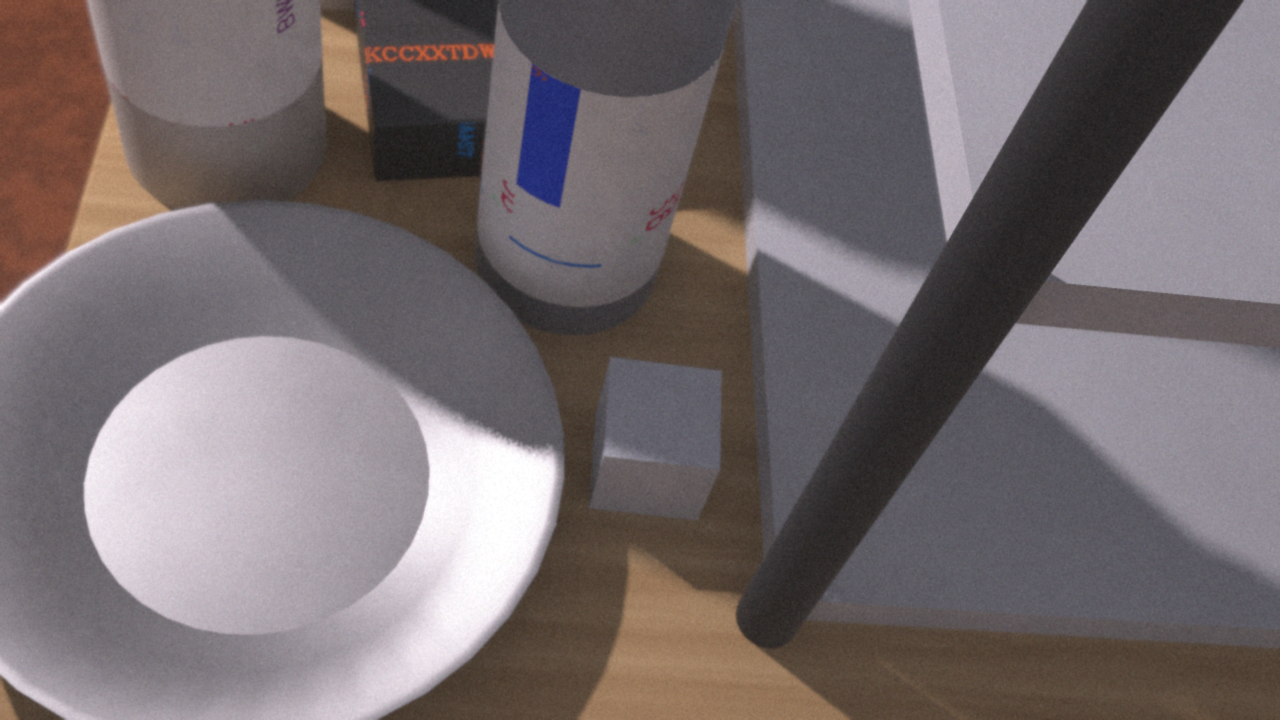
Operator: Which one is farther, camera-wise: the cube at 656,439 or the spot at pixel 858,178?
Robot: spot at pixel 858,178
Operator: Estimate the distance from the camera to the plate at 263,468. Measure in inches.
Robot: 13.9
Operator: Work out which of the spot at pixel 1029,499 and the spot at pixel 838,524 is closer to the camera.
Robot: spot at pixel 838,524
